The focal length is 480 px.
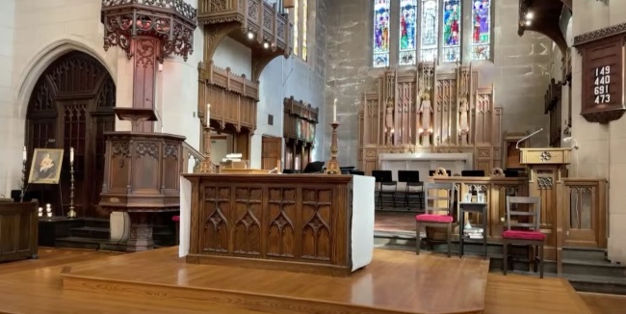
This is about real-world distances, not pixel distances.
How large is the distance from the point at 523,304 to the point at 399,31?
12.5 meters

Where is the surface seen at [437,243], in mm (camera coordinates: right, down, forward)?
(1595, 1102, 6157)

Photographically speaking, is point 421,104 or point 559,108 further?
point 421,104

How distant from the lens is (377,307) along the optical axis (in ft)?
10.3

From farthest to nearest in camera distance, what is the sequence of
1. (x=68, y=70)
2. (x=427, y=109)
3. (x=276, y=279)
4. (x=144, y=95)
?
1. (x=427, y=109)
2. (x=68, y=70)
3. (x=144, y=95)
4. (x=276, y=279)

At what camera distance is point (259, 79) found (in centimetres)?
1030

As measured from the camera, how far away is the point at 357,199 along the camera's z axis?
4199mm

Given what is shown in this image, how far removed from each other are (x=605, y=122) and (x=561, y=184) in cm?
109

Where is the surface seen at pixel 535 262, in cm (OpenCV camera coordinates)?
(256, 121, 551)

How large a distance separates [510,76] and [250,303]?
39.7ft

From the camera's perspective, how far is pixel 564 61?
27.7ft

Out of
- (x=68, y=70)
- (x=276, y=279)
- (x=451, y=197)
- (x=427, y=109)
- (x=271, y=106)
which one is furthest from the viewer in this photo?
(x=427, y=109)

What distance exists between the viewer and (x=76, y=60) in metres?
8.57

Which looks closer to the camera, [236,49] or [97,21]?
[97,21]

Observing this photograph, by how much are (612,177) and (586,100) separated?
1.05m

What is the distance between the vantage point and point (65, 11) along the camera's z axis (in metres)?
8.30

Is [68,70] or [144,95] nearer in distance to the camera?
[144,95]

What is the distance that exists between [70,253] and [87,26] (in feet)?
12.3

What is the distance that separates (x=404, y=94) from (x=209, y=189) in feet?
34.5

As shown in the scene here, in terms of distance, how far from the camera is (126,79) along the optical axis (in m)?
7.47

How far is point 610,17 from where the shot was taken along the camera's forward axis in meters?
5.94

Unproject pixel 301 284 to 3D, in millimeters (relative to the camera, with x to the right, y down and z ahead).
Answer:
(-85, 987, 3730)

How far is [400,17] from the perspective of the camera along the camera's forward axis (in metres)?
15.2
